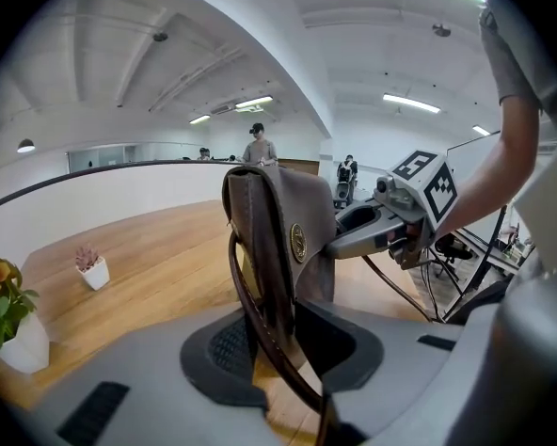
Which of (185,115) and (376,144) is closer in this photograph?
(376,144)

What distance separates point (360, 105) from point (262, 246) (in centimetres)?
493.1

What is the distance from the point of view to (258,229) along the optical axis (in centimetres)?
9.6

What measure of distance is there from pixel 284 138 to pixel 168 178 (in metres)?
4.442

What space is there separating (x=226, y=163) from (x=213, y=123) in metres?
5.727

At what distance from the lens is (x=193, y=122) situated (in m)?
4.488

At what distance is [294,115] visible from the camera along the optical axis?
386.0 centimetres

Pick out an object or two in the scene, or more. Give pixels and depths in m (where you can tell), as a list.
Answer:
- round brass badge [297, 243]
- dark strap [261, 335]: 0.073 m

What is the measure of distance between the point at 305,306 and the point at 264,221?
0.209 feet

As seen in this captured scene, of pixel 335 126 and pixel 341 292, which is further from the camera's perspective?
pixel 335 126

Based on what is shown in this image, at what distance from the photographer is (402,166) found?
0.157 metres

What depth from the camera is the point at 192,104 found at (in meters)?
3.623

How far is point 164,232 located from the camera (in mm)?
386

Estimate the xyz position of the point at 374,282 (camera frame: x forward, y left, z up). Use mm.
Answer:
(266, -215, -132)

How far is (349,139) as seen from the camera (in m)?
3.439

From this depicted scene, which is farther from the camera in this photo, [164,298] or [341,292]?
[341,292]

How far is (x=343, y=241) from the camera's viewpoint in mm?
157

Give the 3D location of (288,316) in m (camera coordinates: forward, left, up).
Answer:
(0.094, -0.007, -0.070)
